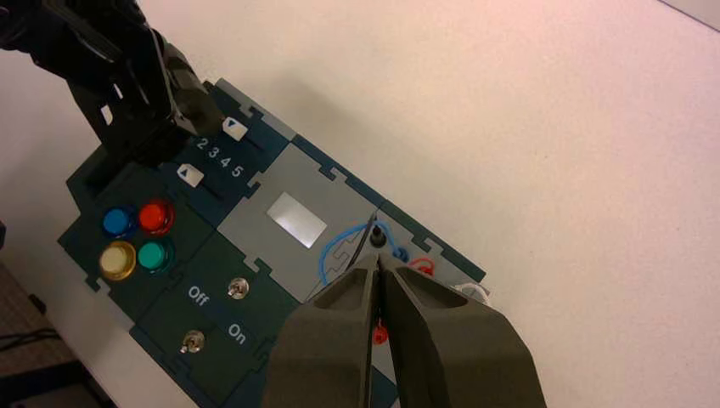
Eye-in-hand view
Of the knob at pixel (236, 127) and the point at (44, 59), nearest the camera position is the point at (44, 59).
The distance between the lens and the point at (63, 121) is 18 inches.
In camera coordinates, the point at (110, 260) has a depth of 12 inches.
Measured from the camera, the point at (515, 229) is 15 inches away.
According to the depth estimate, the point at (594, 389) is 13 inches from the camera.
